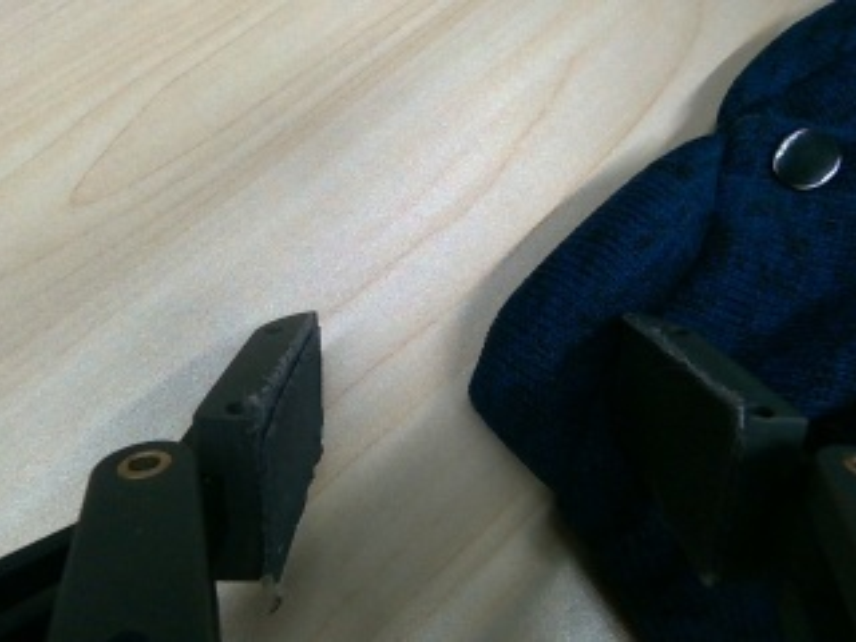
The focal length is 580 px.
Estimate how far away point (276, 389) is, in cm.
7.4
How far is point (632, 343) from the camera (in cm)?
8.8
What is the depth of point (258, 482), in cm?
6.7
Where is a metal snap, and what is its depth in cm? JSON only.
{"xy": [806, 159], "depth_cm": 9.8}
